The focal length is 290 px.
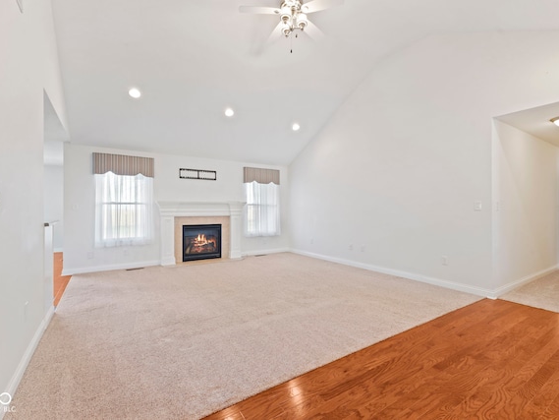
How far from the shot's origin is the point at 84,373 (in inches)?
83.1

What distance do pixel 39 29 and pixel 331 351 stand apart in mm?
3930

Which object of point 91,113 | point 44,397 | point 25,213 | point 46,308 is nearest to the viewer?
point 44,397

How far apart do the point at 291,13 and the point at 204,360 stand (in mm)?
3622

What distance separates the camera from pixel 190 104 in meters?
5.16

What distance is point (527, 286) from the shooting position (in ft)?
13.9

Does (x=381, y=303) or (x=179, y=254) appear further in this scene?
(x=179, y=254)

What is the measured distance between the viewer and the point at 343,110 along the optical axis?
602 centimetres

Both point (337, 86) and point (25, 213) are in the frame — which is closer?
point (25, 213)

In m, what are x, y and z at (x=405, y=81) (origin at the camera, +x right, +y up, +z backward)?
(2.08, 2.13, -4.73)

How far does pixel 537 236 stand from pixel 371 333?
13.1ft

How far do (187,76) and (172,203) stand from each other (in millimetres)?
2618

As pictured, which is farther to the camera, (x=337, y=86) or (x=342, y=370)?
(x=337, y=86)

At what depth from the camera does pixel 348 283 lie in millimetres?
4499

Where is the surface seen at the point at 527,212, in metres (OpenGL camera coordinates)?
(3.87, -0.05, -4.44)

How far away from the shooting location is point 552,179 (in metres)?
5.12

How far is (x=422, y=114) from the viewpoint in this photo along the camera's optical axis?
14.8 ft

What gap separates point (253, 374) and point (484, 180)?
12.3 ft

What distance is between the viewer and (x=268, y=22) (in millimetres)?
3963

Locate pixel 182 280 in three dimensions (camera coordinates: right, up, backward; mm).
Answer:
(-1594, -1163, -4782)

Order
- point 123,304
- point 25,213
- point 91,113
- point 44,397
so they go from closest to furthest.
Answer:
point 44,397
point 25,213
point 123,304
point 91,113

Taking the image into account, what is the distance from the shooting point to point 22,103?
7.17 feet

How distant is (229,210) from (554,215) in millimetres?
6476
